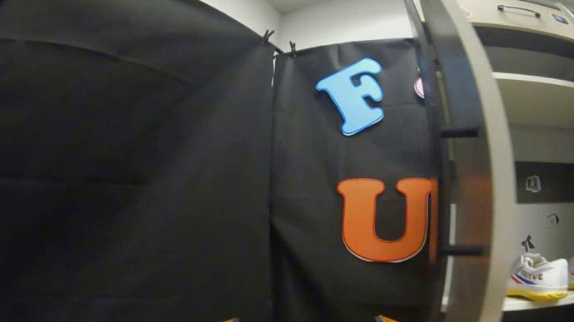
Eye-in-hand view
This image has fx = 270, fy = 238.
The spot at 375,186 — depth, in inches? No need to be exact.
Approximately 32 in.
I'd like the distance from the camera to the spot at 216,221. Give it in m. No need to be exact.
0.72 m from the camera.
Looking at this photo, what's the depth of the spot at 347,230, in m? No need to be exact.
0.83 m.
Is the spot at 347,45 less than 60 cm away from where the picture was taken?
no
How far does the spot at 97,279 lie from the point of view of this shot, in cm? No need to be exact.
Depth: 43 cm.
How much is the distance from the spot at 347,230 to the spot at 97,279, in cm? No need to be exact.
About 76 cm, straight-line.
